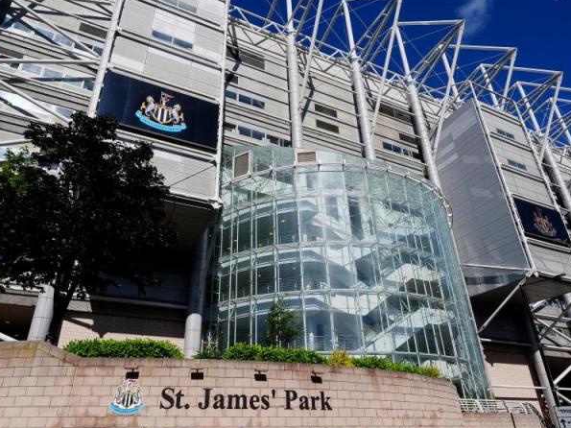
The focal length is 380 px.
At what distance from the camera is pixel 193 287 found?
2313 centimetres

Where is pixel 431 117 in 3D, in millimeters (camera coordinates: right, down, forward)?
(18645, -12186, 51416)

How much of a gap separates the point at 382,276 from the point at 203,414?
13702 millimetres

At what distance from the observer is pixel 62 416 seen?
9.47m

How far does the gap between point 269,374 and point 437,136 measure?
41.7 m

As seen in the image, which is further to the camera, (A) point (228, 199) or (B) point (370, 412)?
(A) point (228, 199)

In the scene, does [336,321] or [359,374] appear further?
[336,321]

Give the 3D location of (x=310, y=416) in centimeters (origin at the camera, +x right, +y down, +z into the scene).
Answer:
(76, 632, 1156)

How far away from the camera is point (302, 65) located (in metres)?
44.2

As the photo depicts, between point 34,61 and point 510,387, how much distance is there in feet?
135

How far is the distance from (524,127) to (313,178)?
37118 mm

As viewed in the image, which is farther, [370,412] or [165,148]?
[165,148]

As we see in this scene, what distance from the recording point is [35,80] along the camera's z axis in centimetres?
2577

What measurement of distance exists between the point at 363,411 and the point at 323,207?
42.3 feet

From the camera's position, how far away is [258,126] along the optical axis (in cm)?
3541

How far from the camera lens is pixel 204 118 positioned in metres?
24.3

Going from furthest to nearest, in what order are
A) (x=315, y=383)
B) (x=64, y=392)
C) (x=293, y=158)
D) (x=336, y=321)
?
(x=293, y=158)
(x=336, y=321)
(x=315, y=383)
(x=64, y=392)

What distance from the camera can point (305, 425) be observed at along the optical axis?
37.3ft

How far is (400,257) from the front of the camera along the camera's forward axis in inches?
905

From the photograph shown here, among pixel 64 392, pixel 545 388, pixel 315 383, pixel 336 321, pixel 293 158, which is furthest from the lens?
pixel 545 388

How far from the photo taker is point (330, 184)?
24286mm

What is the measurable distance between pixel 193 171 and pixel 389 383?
14.9 meters

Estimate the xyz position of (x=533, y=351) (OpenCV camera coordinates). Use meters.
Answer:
(21.59, 12.16, 33.90)
